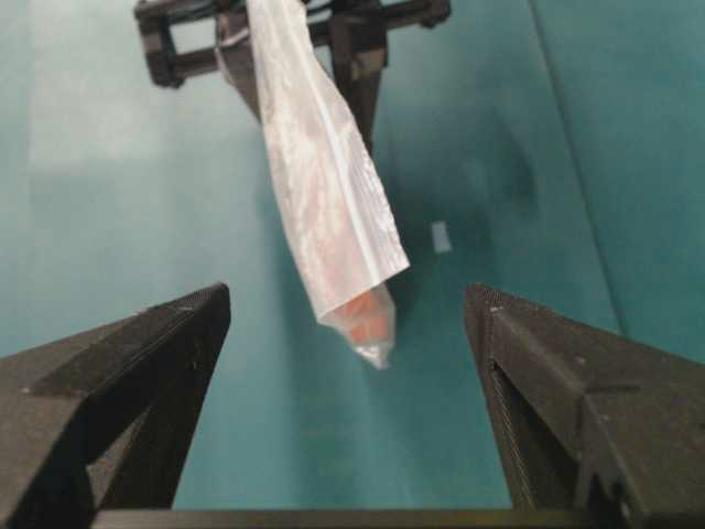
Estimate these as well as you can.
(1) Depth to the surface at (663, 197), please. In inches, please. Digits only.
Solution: 16.1
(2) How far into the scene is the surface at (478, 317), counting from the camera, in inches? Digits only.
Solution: 5.5
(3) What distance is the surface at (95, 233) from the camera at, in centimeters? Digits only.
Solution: 43.8
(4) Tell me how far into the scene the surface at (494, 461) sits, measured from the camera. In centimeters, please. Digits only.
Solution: 37.2
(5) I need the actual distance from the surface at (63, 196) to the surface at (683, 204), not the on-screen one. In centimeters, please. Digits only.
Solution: 37.1
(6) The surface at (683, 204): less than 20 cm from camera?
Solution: no
